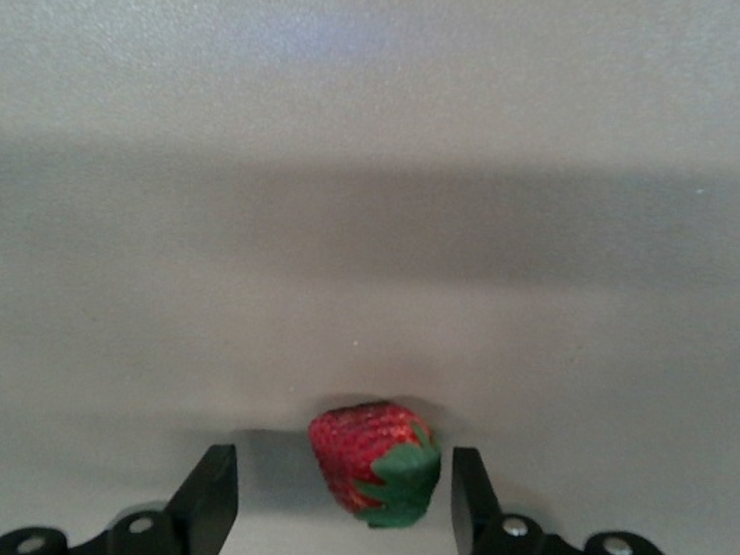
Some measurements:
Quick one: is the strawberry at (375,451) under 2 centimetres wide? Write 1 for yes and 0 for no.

0

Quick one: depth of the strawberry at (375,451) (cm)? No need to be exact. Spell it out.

Fourteen centimetres

